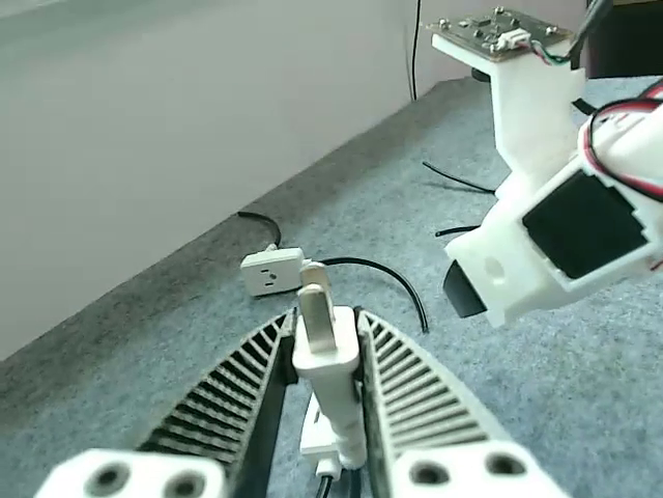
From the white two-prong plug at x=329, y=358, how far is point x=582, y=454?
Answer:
Around 16.0 centimeters
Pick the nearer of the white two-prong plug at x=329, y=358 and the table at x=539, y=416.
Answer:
The white two-prong plug
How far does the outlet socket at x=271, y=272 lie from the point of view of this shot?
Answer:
Around 37.3 centimeters
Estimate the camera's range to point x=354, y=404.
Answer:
Around 12.2 centimeters
